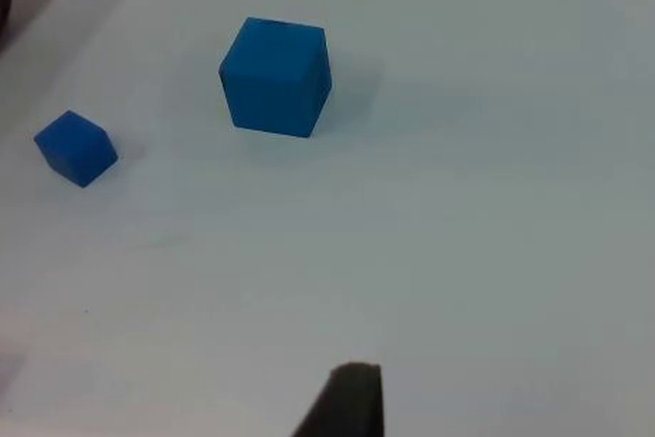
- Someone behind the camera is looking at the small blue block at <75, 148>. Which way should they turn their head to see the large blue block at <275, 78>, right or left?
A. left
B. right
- B.
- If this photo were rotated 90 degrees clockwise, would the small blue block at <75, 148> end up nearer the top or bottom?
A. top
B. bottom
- A.
